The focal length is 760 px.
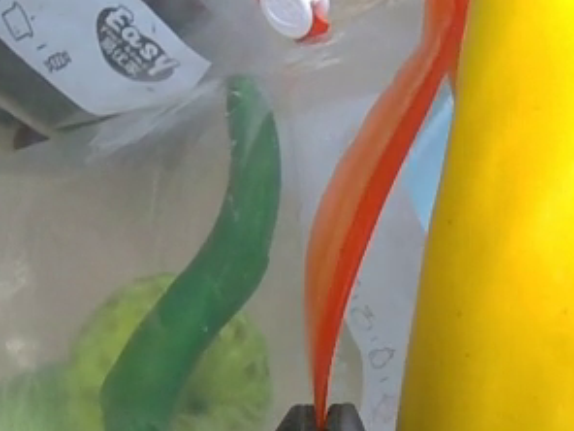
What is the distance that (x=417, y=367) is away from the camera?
0.336ft

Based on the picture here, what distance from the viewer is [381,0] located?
480 mm

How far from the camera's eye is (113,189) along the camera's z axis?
385mm

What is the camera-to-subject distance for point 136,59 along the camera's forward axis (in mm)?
229

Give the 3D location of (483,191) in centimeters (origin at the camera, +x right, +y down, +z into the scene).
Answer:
(2.5, -0.3, 9.6)

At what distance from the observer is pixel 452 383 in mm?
96

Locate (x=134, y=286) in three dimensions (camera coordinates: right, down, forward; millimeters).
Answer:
(-73, 35, 374)

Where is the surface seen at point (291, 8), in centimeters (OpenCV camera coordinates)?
(0.2, -5.0, 19.2)

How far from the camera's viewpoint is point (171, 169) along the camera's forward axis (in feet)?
1.30

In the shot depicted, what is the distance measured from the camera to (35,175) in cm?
37.5

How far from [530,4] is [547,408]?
5.1cm

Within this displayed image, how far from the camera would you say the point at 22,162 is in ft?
1.23

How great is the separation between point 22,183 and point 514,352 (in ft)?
1.05

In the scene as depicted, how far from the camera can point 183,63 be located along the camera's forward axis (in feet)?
0.73

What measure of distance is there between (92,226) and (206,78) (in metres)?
0.17

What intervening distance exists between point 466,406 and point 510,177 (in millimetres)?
30

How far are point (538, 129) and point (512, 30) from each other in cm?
1.4

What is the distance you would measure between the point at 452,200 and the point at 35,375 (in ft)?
0.96
